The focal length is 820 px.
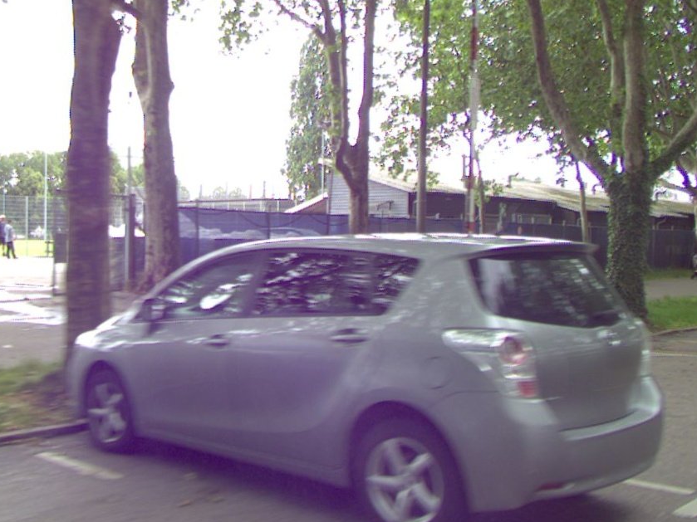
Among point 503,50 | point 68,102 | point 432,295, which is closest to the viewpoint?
point 432,295

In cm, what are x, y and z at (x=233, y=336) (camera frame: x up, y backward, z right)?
(-48, -536, -75)

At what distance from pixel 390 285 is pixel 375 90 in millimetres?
24482

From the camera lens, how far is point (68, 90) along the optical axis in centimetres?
758

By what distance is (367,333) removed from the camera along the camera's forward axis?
460 centimetres

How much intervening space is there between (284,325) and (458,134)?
2719 centimetres

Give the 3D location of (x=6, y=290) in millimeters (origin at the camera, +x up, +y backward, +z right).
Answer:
(-677, -17372, -7608)

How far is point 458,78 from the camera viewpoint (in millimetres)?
32455

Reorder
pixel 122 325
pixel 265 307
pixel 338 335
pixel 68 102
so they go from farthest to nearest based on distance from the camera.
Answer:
pixel 68 102, pixel 122 325, pixel 265 307, pixel 338 335

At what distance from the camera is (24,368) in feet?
27.8

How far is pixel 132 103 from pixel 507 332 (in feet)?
51.4

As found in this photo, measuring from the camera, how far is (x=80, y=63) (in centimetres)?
756

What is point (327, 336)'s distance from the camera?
15.9 feet

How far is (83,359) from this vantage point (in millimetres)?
6426

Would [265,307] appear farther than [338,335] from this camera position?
Yes

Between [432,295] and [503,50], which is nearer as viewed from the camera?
[432,295]

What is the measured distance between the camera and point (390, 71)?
2945 centimetres

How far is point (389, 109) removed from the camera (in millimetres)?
29830

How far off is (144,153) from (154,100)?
115 centimetres

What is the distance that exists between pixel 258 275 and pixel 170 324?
89 cm

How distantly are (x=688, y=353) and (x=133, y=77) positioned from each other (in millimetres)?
11923

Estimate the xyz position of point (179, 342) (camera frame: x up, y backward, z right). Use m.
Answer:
(-0.55, -5.62, -1.17)
